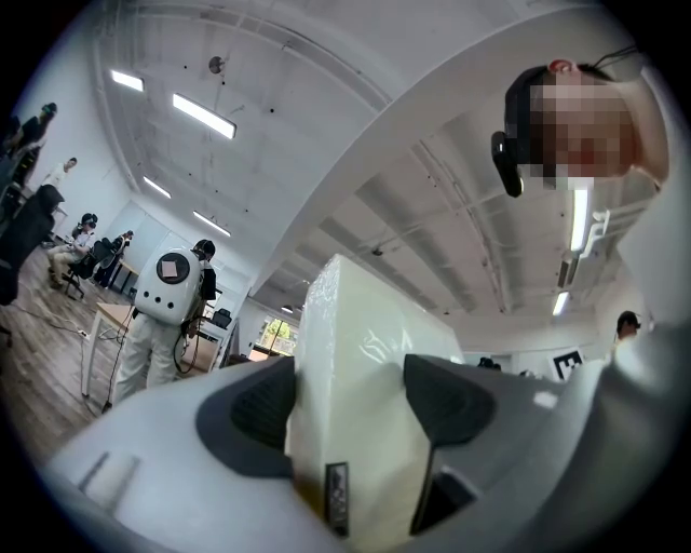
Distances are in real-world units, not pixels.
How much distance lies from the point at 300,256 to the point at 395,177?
3.457 metres

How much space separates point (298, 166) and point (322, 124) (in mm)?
890

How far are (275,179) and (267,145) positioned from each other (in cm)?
72.8

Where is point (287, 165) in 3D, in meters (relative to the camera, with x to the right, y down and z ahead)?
(-1.087, -1.957, 2.474)

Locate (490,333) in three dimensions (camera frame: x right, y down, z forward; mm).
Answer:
(4962, 2008, 4502)

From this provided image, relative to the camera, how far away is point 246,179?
291.0 cm

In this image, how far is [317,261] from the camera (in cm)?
496.5

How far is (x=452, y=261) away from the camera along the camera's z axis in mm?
3411

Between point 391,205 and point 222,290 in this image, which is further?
point 222,290

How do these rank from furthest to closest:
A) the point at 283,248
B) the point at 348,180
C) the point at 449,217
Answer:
the point at 449,217 > the point at 283,248 > the point at 348,180

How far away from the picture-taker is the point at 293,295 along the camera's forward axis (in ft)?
24.893

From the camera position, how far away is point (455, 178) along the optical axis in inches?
69.81

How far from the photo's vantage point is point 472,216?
2.088 meters

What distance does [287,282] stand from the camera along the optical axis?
6.726 m

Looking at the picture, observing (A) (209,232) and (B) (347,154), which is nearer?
(B) (347,154)

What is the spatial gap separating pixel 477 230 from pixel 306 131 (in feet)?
10.004

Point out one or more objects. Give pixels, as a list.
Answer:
- slab (362, 400)

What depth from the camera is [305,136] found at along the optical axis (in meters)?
1.938
